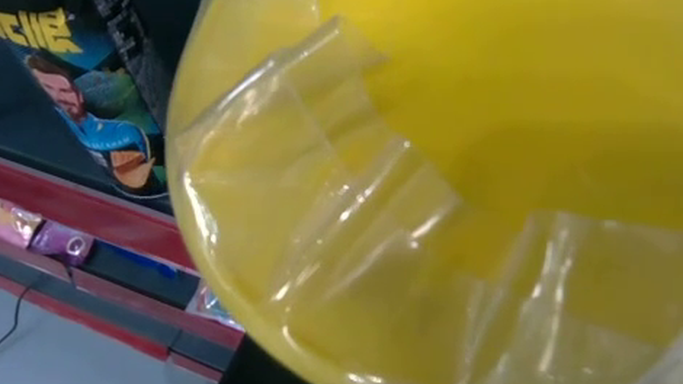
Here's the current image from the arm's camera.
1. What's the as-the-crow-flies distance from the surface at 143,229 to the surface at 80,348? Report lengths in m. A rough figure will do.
1.1 m
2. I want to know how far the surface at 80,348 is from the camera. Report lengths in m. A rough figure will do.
1.2 m
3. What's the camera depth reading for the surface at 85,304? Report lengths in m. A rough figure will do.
1.3 m
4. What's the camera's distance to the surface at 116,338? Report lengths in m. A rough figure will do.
1.2 m
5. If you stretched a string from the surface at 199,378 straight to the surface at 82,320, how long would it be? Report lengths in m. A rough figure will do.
0.4 m
